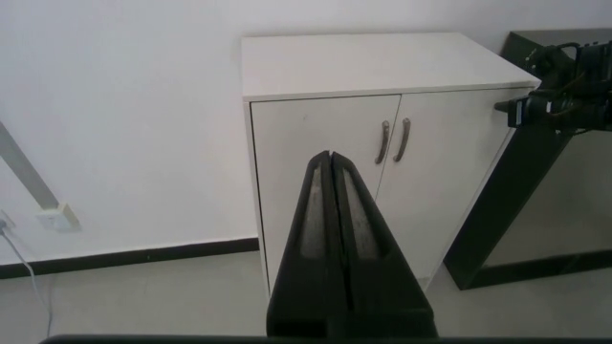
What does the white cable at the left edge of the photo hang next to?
The wall

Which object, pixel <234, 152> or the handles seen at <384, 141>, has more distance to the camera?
pixel <234, 152>

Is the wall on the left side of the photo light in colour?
Yes, the wall is light in colour.

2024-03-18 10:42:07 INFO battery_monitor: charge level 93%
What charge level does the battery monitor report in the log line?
93%

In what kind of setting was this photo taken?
An indoor room

